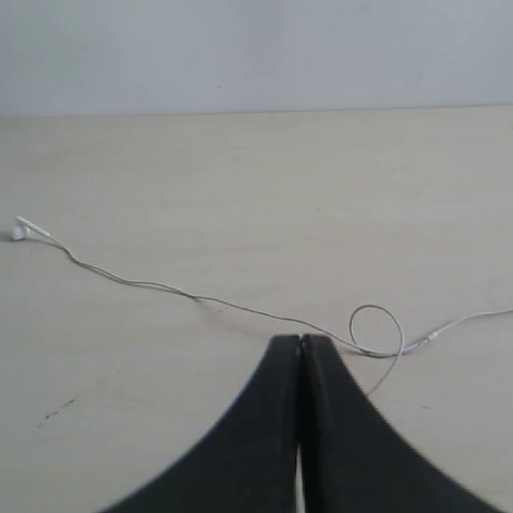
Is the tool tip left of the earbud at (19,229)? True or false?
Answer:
False.
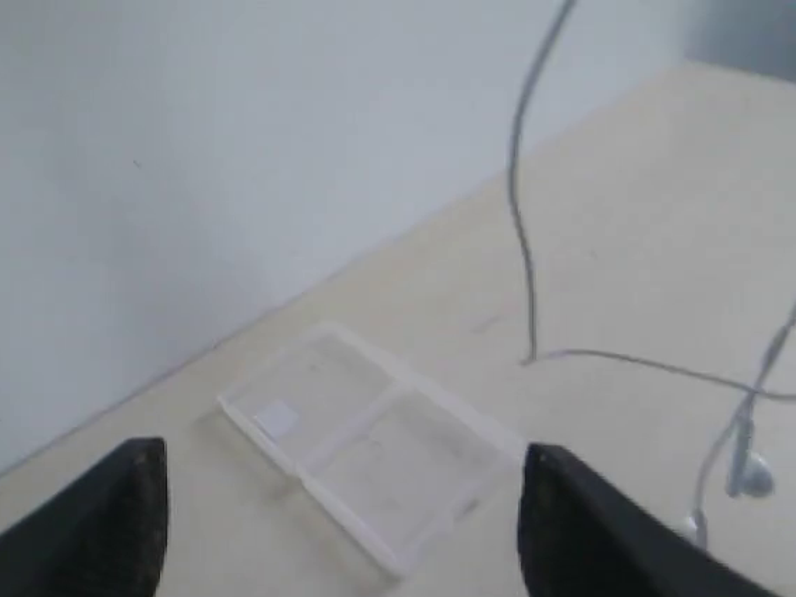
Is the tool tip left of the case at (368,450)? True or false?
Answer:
True.
